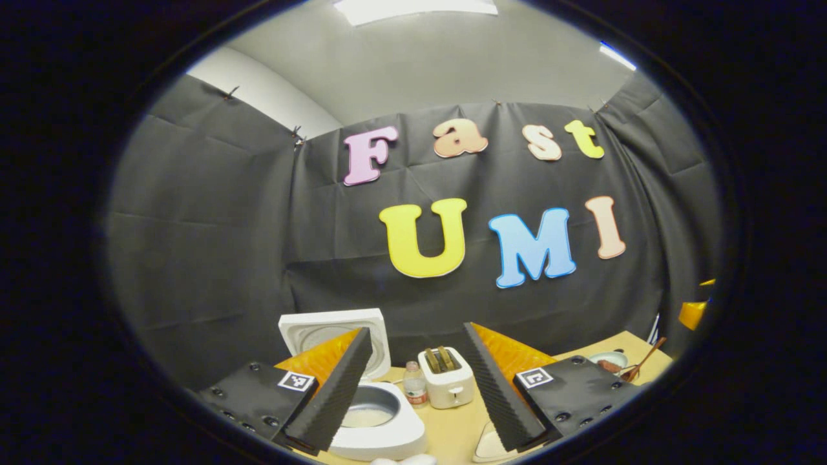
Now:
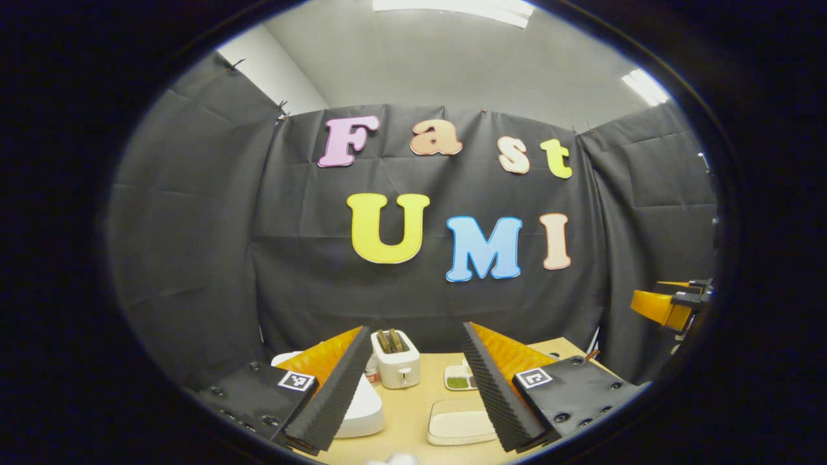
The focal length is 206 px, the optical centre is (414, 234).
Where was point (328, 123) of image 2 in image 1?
[346, 140]
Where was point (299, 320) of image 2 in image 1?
hidden
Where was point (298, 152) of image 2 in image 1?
[322, 174]
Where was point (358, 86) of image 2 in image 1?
[366, 106]
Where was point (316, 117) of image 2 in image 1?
[333, 137]
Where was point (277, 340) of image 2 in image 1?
hidden
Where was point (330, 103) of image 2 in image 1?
[345, 122]
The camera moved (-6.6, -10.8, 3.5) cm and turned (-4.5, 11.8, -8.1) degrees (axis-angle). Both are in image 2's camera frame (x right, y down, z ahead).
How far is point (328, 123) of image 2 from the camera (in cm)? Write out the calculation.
Match in image 1: (346, 140)
Lens distortion: too large to triangulate
Estimated depth ≈ 83.1 cm
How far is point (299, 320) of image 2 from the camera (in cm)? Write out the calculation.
Match in image 1: hidden, so can't triangulate
Estimated depth ≈ 73.9 cm
